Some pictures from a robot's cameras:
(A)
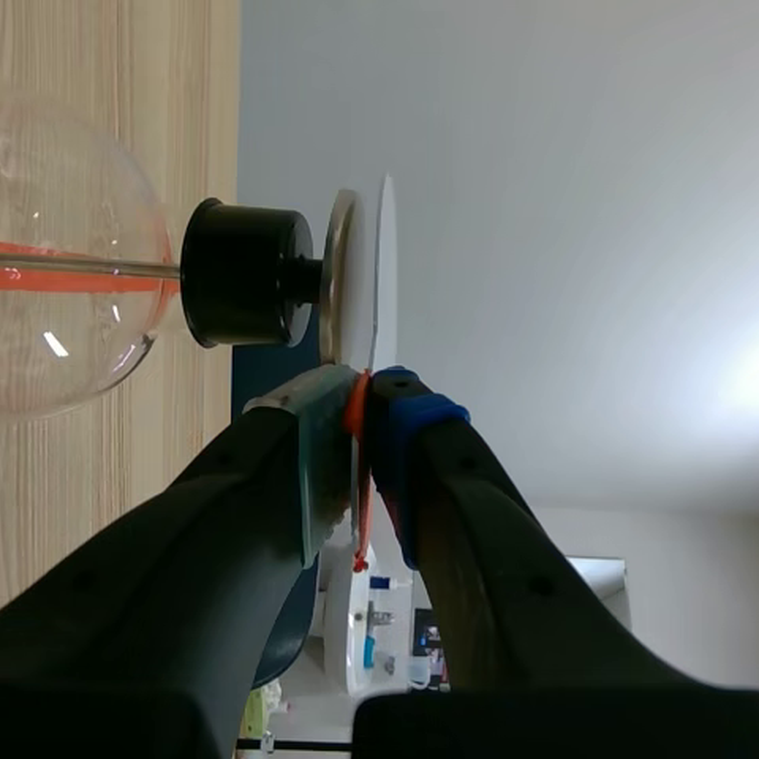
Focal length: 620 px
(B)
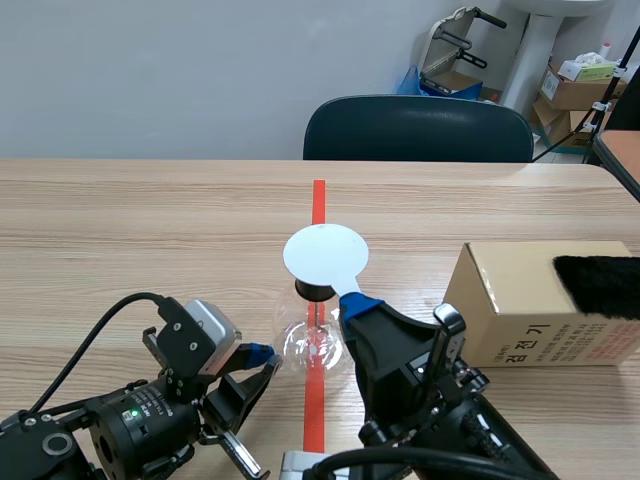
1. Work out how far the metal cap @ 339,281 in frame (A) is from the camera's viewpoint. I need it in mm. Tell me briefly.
The camera sees the metal cap @ 339,281 in frame (A) at a depth of 151 mm.
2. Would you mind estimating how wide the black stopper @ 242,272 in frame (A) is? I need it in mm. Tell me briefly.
The black stopper @ 242,272 in frame (A) is roughly 34 mm across.
